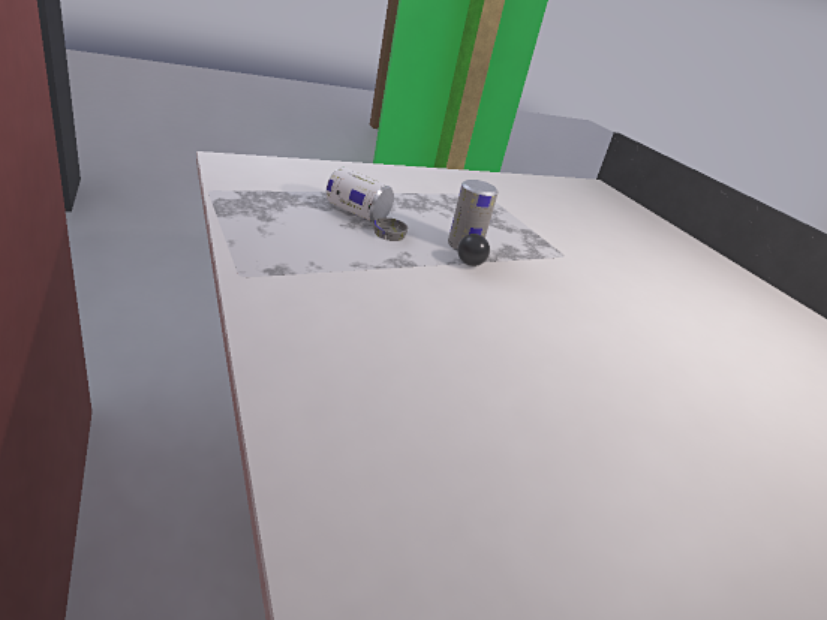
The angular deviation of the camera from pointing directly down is 57 degrees.
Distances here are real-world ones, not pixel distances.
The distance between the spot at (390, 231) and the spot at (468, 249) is 16.2 cm.
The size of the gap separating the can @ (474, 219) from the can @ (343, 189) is 12.3 cm.
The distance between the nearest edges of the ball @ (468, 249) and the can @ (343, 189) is 16.6 cm.
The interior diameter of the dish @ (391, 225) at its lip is 5.7 cm.
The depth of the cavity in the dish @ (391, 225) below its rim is 1.4 cm.
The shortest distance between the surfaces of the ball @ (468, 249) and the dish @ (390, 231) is 10.0 cm.
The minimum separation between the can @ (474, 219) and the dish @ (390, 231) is 7.7 cm.
